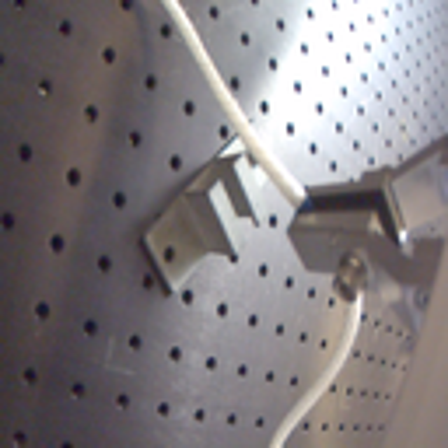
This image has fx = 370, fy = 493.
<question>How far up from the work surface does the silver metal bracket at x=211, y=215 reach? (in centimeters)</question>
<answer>2.9 centimeters</answer>
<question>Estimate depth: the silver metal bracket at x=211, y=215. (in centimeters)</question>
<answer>18.0 centimeters</answer>
